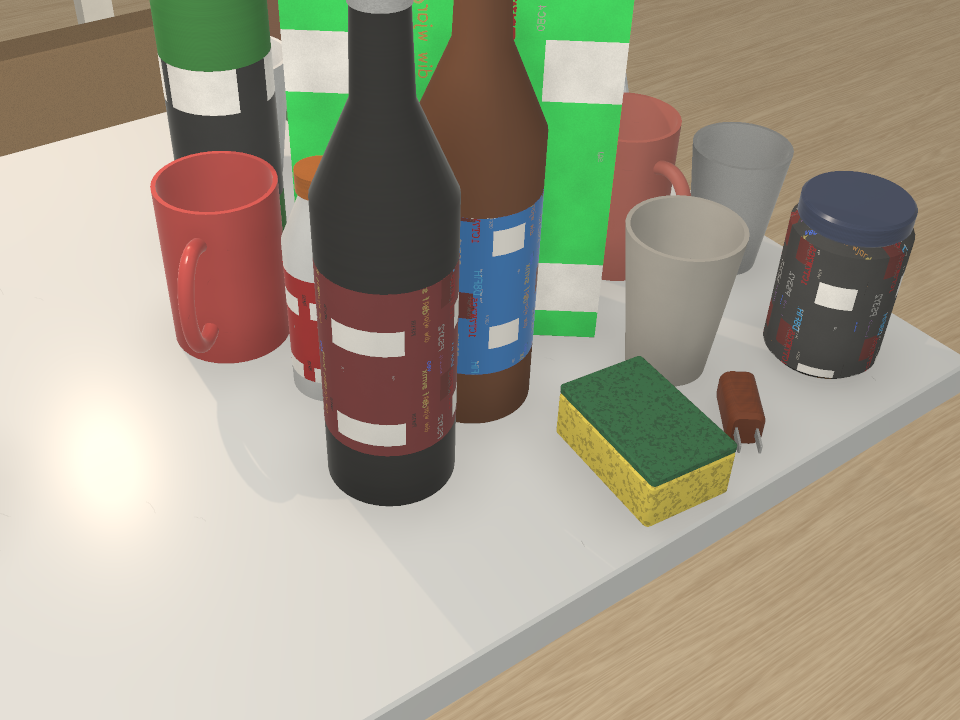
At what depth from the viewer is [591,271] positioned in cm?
75.3

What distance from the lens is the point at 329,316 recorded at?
0.588 metres

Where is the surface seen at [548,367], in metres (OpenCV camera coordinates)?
(0.046, 0.005, 0.761)

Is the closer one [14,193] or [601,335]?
[601,335]

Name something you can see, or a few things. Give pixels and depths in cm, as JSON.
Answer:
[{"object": "plug", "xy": [741, 408], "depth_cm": 69.6}, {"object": "cup", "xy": [741, 183], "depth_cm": 79.1}]

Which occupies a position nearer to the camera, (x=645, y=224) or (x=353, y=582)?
(x=353, y=582)

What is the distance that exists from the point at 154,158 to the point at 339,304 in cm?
45.6

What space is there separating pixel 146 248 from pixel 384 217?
1.236ft

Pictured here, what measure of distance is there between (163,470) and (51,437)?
7.8cm

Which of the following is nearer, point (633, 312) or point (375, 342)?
point (375, 342)

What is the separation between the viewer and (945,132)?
2973 mm

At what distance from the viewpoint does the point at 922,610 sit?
1.750 meters

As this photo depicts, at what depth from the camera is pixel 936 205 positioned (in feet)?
8.811

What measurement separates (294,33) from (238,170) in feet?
0.403

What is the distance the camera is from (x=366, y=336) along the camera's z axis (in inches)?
22.91

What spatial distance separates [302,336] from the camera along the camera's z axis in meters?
0.700

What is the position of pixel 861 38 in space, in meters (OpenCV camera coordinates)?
(1.142, -0.962, 3.427)

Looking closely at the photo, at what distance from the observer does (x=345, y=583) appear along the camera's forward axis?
0.614 meters
